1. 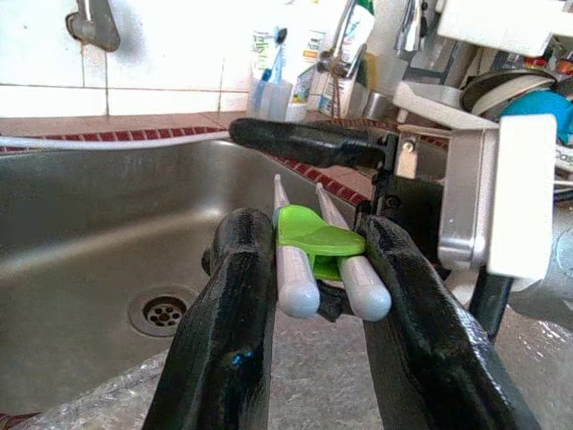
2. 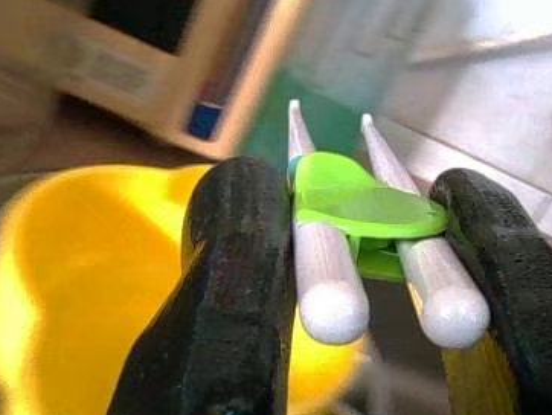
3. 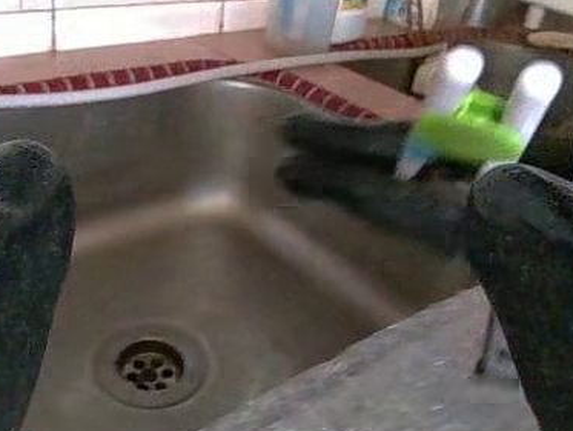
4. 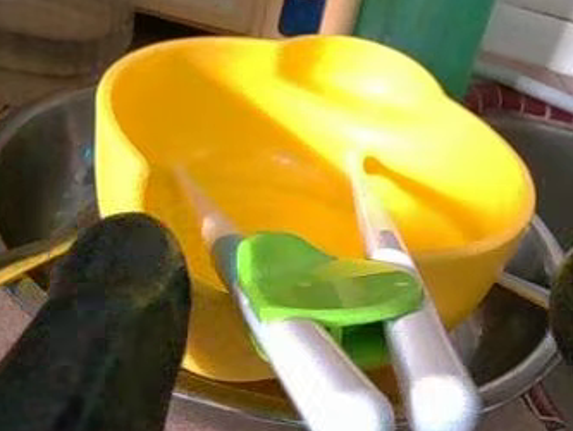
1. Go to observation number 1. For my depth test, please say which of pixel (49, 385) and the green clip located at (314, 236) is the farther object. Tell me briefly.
Looks like pixel (49, 385).
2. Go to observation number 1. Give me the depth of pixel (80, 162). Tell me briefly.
Depth: 42.3 cm.
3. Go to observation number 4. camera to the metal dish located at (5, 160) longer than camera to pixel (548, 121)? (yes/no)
No
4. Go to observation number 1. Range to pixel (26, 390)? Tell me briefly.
32.2 cm from the camera.
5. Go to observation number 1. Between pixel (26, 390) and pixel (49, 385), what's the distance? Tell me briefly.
About 1.7 cm apart.
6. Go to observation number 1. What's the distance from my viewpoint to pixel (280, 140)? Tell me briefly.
Roughly 16.4 cm from the viewpoint.
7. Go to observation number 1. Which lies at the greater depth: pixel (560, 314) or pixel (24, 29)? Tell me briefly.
pixel (24, 29)
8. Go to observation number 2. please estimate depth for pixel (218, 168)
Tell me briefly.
9.4 cm, roughly.
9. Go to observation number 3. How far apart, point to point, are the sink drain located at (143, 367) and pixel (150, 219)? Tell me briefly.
15.6 cm or so.
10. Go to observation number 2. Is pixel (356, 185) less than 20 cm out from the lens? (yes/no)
Yes
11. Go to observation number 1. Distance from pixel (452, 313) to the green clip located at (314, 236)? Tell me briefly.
Approximately 4.0 cm.
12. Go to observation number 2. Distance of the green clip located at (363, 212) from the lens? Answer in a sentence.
It's 8.9 cm away.
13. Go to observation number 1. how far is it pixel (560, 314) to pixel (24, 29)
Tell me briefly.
Best guess: 53.7 cm.
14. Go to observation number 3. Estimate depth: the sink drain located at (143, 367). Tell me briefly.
Roughly 46.0 cm from the viewpoint.
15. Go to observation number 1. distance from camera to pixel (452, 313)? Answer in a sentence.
That's 6.3 cm.
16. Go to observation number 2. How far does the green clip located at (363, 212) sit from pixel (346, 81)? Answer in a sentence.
They're about 22.0 cm apart.
